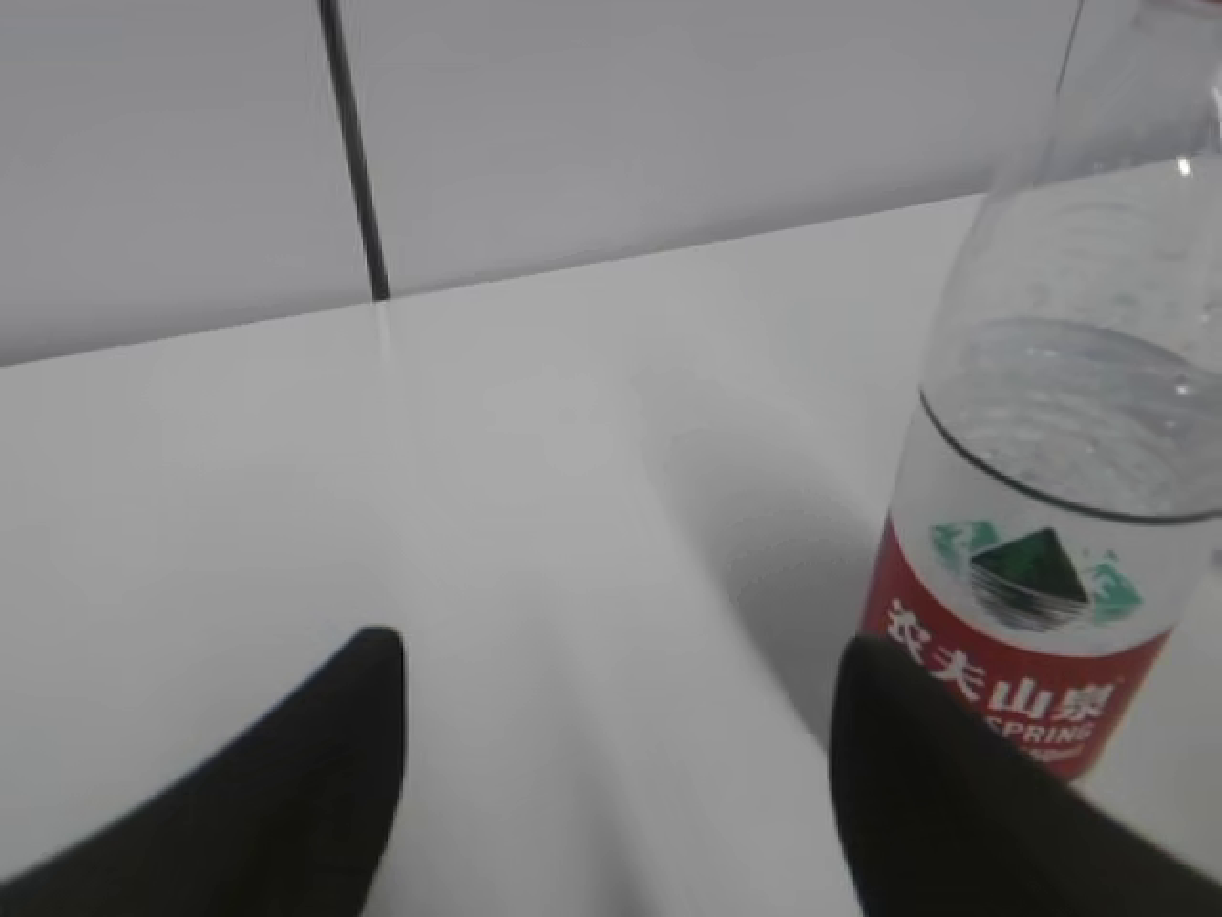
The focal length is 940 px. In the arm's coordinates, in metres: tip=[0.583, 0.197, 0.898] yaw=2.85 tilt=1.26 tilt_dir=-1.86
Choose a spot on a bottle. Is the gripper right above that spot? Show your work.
Bottle: at (1051, 575)
Spot straight below the gripper: below the image
Gap right in the image ≈ 0.077 m
Gap up in the image ≈ 0.045 m
Image right, in the arm's axes = (cos(yaw), sin(yaw)) = (cos(2.85), sin(2.85)) = (-0.958, 0.287)
Image up, in the arm's axes = (-sin(yaw), cos(yaw)) = (-0.287, -0.958)
Move = gap right · image right + gap up · image up = 0.077 · (-0.958, 0.287) + 0.045 · (-0.287, -0.958) = (-0.087, -0.021) m
Goal = tip + move = (0.583, 0.197) + (-0.087, -0.021) = (0.496, 0.176) m
Distance to move = √((-0.087)² + (-0.021)²) = 0.089 m
Lined up (within 0.02 m)? 0.089 ≥ 0.02, so no
